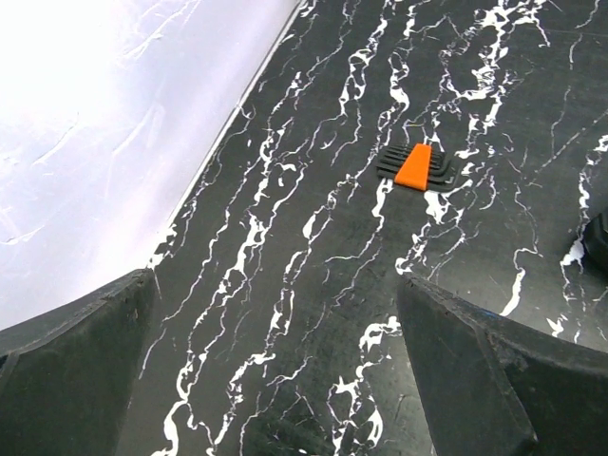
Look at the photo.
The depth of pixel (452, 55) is 19 in.
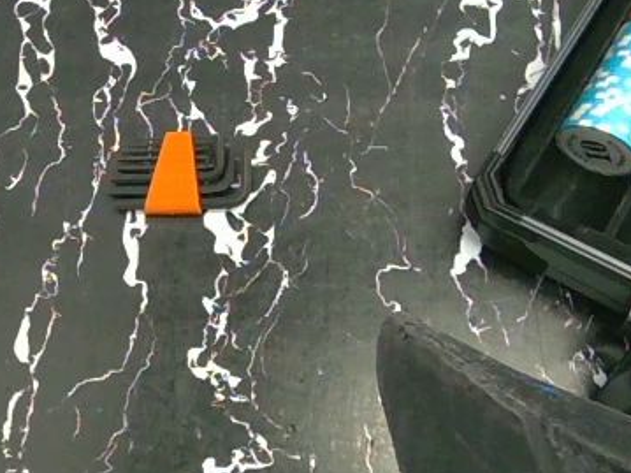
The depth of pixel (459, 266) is 16 in.
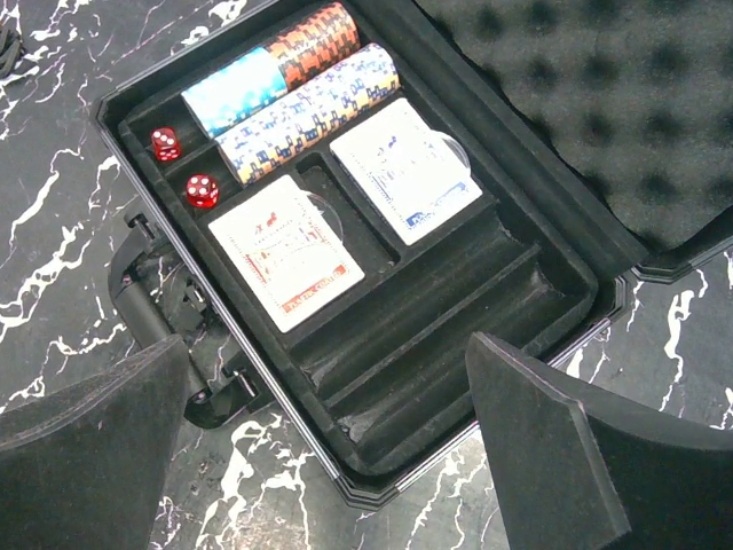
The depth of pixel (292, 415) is 11 in.
